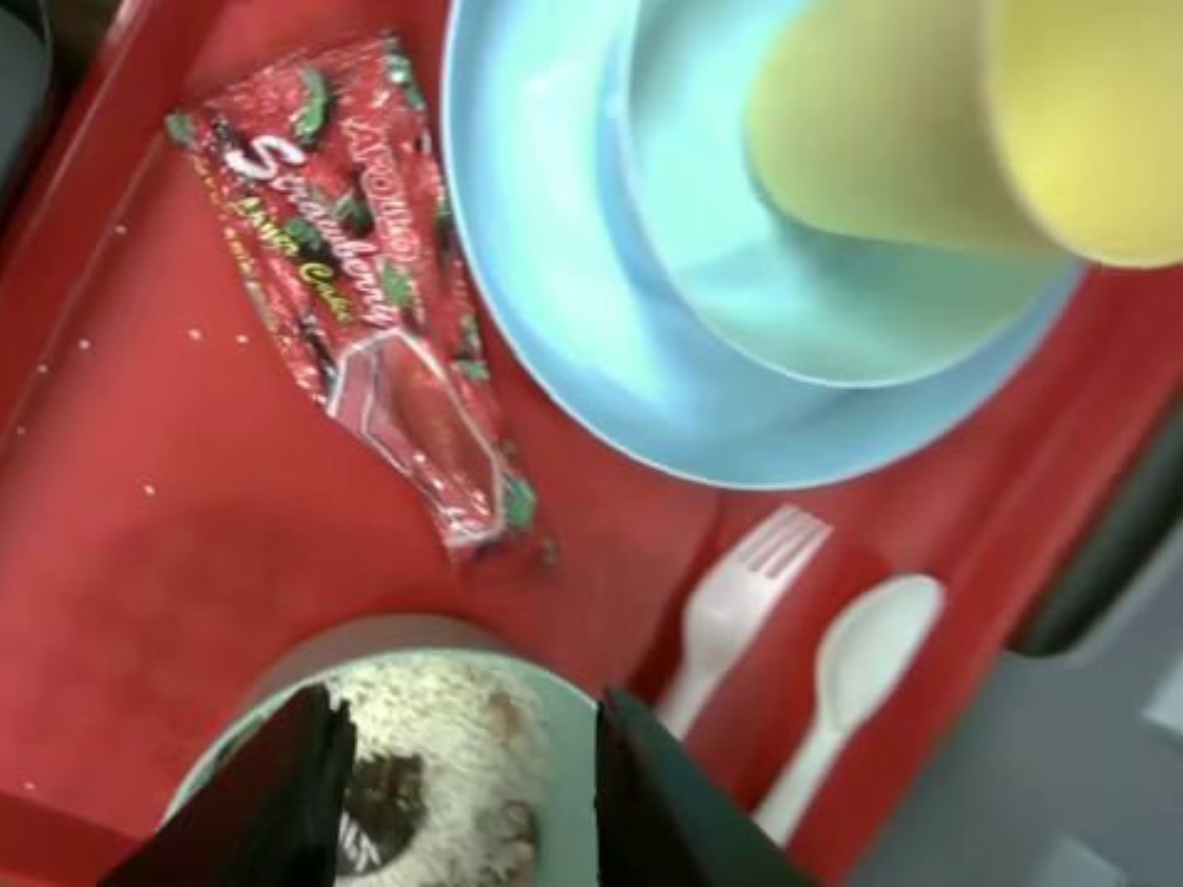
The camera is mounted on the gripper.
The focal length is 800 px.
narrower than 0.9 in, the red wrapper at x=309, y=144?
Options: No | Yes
No
